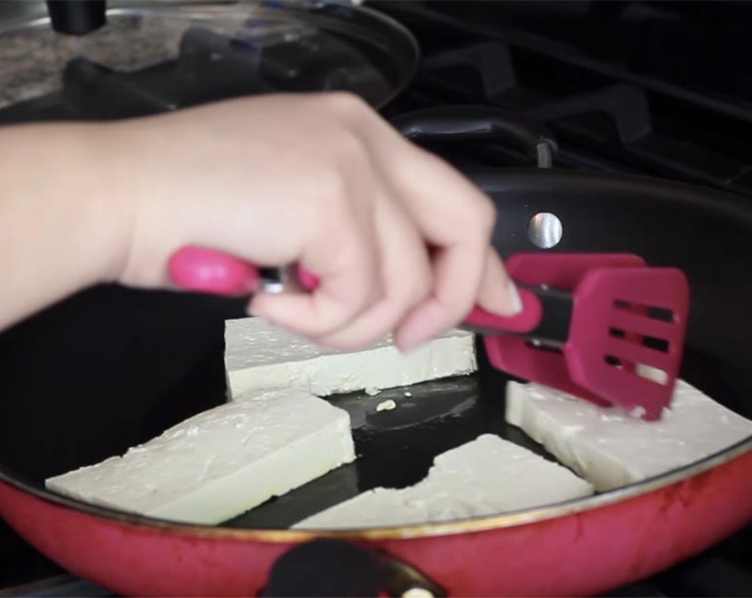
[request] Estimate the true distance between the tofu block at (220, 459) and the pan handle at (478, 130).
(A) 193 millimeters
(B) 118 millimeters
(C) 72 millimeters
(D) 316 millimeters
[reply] (A)
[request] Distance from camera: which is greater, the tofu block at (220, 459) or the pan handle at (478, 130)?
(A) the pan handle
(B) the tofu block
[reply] (A)
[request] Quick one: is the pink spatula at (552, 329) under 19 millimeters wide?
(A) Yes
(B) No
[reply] (B)
